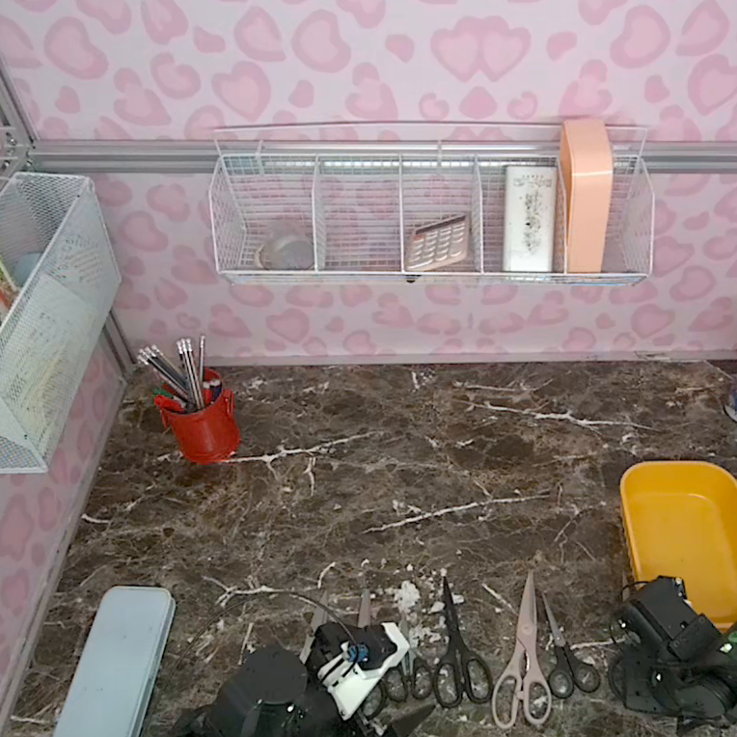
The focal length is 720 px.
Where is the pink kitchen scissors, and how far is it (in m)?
(523, 684), 0.874 m
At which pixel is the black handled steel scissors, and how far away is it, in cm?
(367, 629), 77.5 cm
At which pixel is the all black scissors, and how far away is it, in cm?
(462, 672), 89.2 cm
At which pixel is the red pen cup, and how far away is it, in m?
(210, 434), 1.110 m
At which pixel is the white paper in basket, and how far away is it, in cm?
(40, 333), 86.6 cm
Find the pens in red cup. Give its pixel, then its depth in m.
(188, 384), 1.068 m
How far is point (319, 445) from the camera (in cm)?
112.4
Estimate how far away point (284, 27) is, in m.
0.874
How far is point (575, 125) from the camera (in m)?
0.865
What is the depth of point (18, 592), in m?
0.985
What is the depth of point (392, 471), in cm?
109.0
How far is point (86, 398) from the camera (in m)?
1.168
